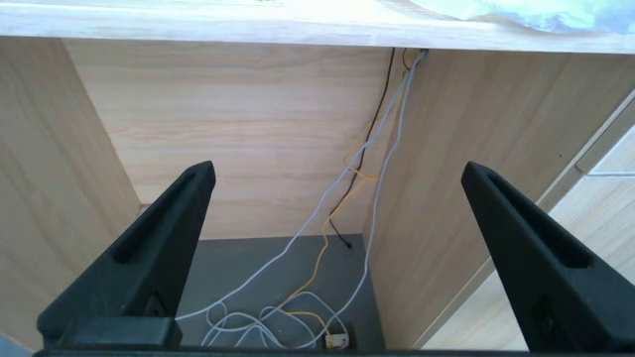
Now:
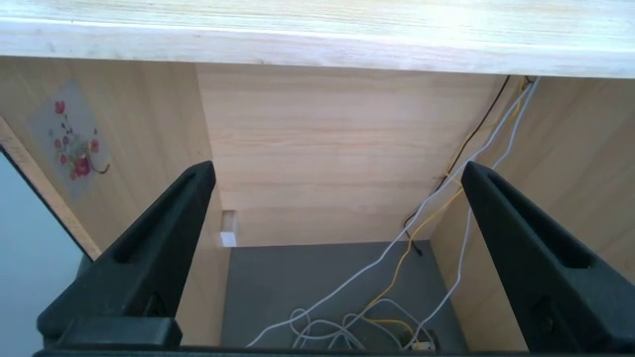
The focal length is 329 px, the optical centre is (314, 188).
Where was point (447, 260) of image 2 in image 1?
[372, 253]
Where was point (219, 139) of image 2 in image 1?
[117, 131]
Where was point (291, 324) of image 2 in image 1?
[206, 316]
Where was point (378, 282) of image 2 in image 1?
[303, 274]
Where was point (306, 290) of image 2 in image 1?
[228, 280]
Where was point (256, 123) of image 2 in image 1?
[148, 115]
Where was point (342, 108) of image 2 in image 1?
[231, 100]
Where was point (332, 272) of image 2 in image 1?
[258, 263]
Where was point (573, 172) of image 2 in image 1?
[439, 159]
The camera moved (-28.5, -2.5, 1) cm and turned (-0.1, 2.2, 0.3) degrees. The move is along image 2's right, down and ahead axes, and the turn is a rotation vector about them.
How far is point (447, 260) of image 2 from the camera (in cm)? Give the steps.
Match in image 1: (372, 253)
Lens distortion: small
With the camera's turn undone = (372, 253) rotated by (0.1, -2.2, -0.3) degrees = (359, 252)
Disparity in x = 359 - 447 = -88 px
Pixels from centre = 359 - 314 = 45 px
Depth = (focal length * move right - pixels from centre * move ahead) / disparity = (329 * (-28.5) - 45 * 1) / (-88) = (-9376.5 - 45) / (-88) = -9421.5 / (-88) = 107.1 cm
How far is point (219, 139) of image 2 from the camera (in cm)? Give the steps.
Match in image 1: (117, 131)
Lens distortion: small
With the camera's turn undone = (117, 131) rotated by (0.1, -2.2, -0.3) degrees = (99, 130)
Disparity in x = 99 - 219 = -120 px
Pixels from centre = 99 - 314 = -215 px
Depth = (focal length * move right - pixels from centre * move ahead) / disparity = (329 * (-28.5) - (-215) * 1) / (-120) = (-9376.5 - (-215)) / (-120) = -9161.5 / (-120) = 76.3 cm
